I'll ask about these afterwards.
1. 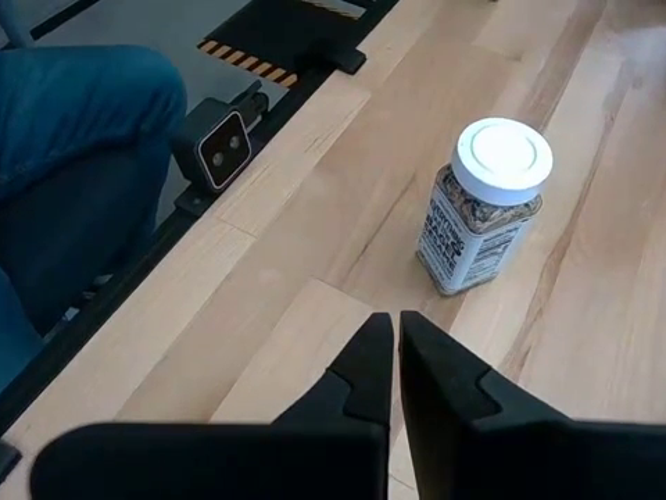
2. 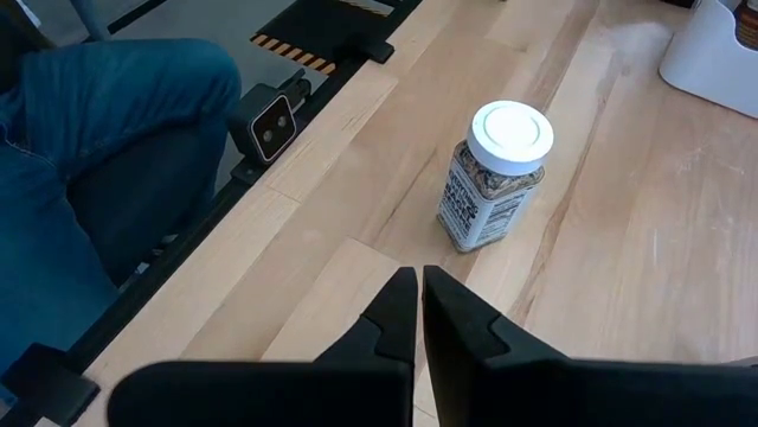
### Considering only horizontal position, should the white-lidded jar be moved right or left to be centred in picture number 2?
Left

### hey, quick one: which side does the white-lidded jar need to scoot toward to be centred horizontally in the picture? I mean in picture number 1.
Left

